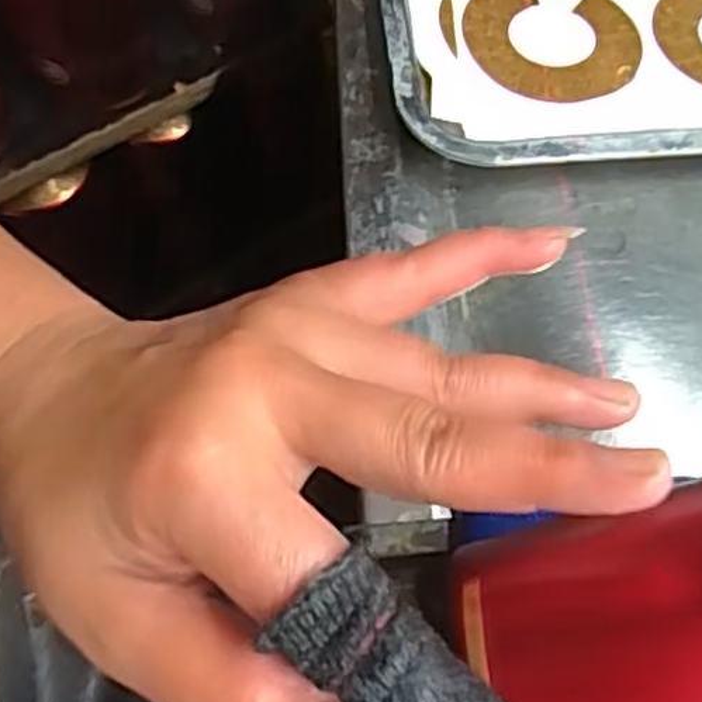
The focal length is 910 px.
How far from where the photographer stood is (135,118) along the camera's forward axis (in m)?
0.576

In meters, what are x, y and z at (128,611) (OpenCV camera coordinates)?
(-0.045, 0.052, 0.208)

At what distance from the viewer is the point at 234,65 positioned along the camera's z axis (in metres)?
0.610

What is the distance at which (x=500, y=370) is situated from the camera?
0.224 metres

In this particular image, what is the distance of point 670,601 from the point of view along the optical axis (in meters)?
0.201

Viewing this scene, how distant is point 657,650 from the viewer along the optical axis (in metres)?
0.200

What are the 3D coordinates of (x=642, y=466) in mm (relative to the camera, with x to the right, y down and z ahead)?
(59, 22, 183)

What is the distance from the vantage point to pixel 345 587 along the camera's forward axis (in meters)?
0.190

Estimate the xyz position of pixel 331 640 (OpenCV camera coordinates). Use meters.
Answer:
(-0.002, 0.054, 0.189)

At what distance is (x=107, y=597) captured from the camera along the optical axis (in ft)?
0.688

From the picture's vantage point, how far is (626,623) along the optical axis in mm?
202

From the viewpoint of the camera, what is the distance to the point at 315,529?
0.196 meters
